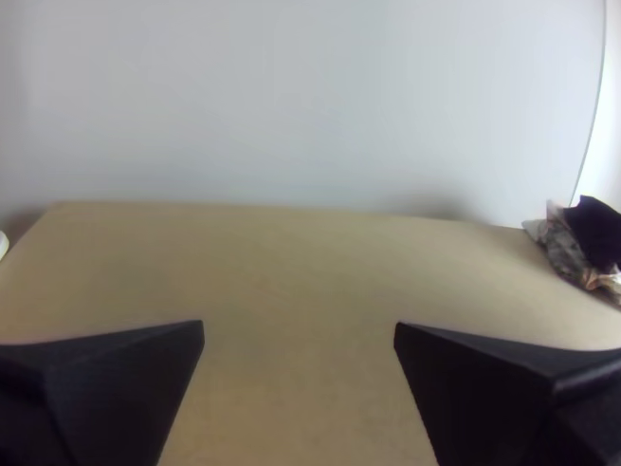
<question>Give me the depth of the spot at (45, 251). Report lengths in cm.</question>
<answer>That's 31.7 centimetres.</answer>
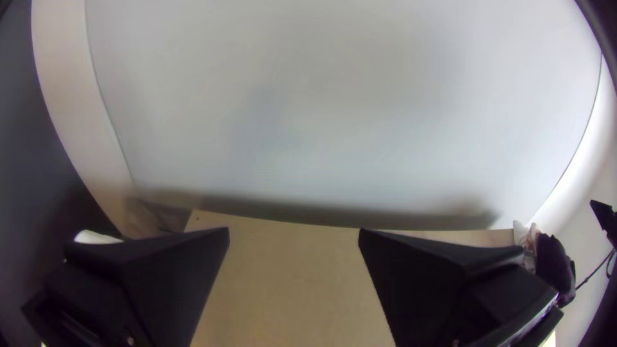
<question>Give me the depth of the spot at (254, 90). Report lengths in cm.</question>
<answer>That's 44.2 centimetres.</answer>
